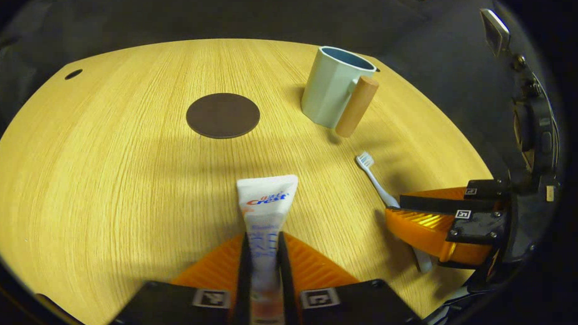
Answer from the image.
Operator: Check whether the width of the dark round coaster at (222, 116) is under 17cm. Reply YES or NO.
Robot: YES
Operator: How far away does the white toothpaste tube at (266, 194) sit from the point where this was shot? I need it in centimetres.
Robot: 16.7cm
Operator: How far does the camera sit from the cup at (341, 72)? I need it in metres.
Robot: 0.206m
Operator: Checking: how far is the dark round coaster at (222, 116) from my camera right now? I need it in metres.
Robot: 0.251m
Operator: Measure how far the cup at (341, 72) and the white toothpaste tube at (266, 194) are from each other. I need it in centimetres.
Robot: 17.8cm
